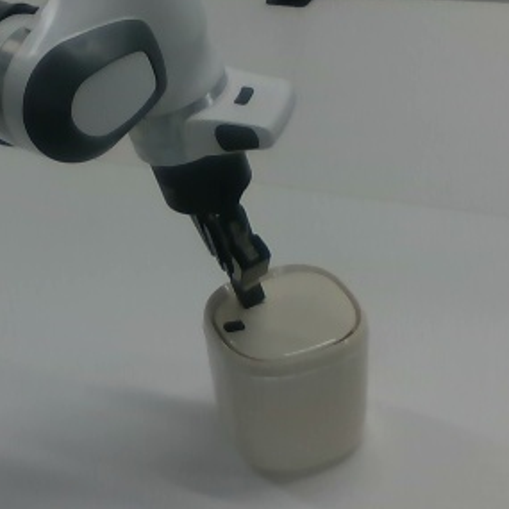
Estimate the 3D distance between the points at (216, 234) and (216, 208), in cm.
4.1
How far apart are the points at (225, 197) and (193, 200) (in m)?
0.025
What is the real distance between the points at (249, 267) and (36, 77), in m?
0.250
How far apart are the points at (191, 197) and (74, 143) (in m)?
0.147
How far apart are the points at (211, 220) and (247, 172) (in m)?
0.050
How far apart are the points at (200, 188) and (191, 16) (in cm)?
13.9
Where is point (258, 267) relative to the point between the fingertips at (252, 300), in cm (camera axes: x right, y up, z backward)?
-0.4, 3.3, 7.9
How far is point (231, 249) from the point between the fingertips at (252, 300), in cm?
8.6
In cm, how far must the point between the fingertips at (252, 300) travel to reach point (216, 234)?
9.7
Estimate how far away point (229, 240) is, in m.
0.867
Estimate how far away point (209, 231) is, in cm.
88.1
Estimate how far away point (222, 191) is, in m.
0.845
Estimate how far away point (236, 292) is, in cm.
93.9
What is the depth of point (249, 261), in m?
0.856
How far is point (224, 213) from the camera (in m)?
0.855
